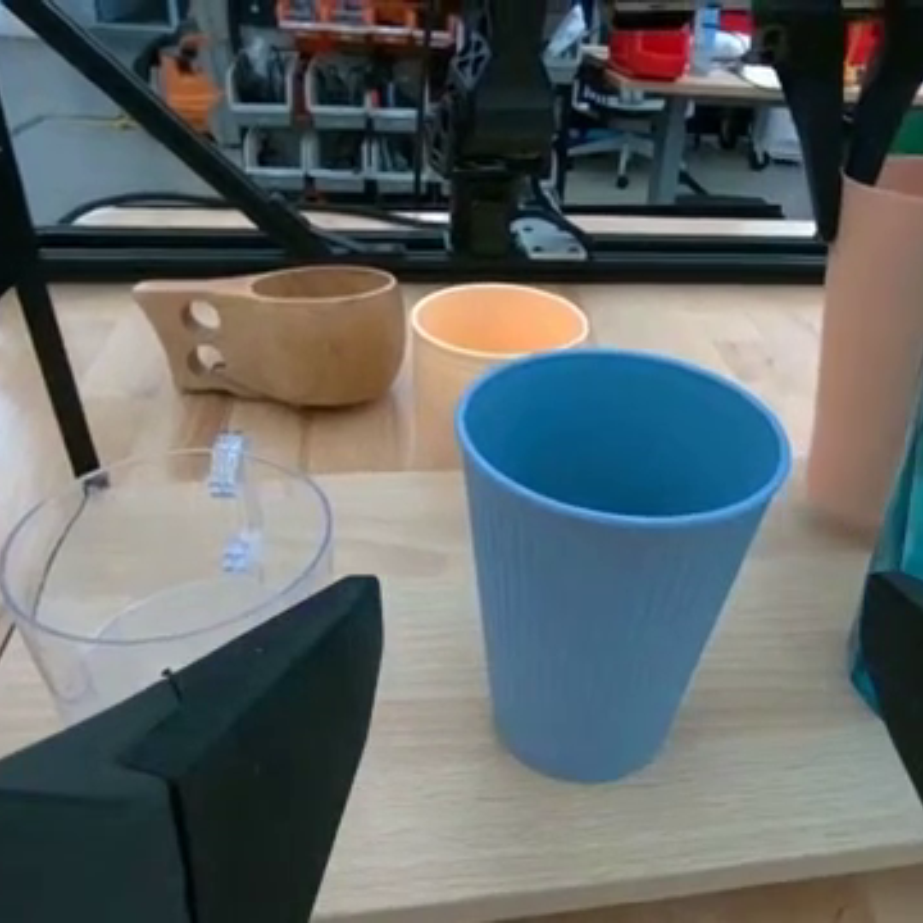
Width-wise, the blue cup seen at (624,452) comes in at 6.7 centimetres.
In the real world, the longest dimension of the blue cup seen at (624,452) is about 11.4 centimetres.
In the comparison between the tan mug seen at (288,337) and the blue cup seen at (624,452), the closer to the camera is the blue cup.
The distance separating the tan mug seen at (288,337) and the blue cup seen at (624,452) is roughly 27.5 centimetres.
